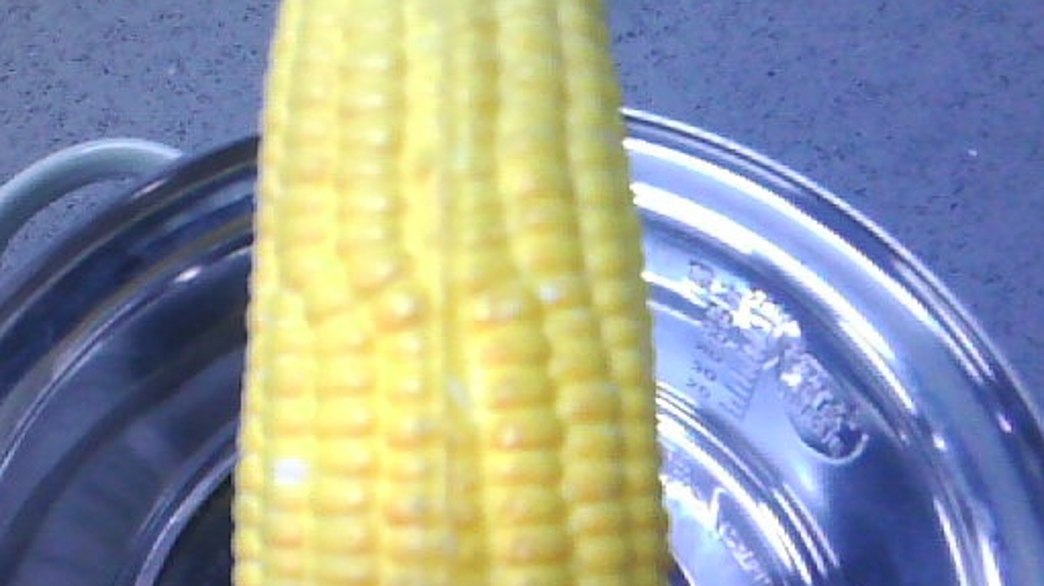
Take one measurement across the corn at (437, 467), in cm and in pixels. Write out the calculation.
Real size ≈ 4.2 cm
Edges: (238, 473), (659, 462)
Size in pixels = √((659 - 238)² + (473 - 462)²) = 421 px
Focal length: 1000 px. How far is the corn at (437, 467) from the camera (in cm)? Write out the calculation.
Depth = focal length · real size / size in pixels = 1000 · 4.2 / 421 = 10.0 cm
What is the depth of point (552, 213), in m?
0.10
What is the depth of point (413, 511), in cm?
9.0
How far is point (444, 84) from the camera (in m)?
0.10
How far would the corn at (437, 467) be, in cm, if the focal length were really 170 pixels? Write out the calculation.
Depth = focal length · real size / size in pixels = 170 · 4.2 / 421 = 1.7 cm
